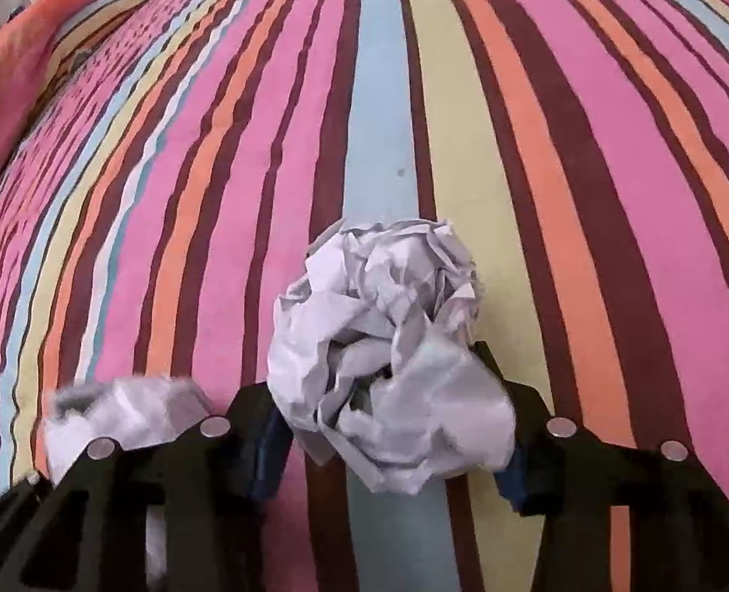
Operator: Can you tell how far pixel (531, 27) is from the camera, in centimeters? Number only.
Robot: 19.3
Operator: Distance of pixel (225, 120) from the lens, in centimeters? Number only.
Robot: 22.7
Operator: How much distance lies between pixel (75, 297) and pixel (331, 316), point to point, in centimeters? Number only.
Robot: 21.0
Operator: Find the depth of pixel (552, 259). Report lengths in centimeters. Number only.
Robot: 13.5
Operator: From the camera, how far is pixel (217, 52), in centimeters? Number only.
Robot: 28.9
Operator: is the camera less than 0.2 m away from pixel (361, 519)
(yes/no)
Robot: yes
